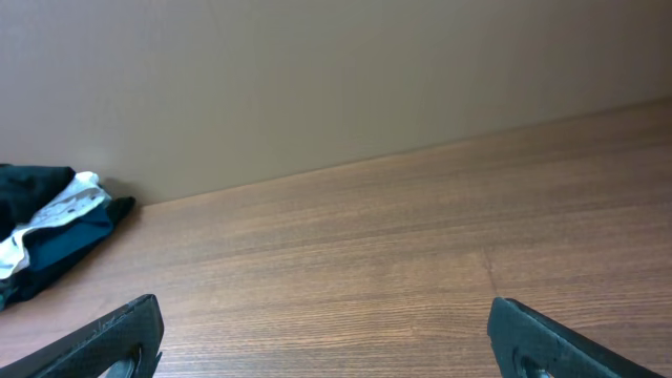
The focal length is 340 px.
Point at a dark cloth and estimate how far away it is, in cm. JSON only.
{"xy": [59, 246], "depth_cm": 56.1}
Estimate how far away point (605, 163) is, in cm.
42.9
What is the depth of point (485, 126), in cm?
57.4
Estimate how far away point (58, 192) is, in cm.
58.5
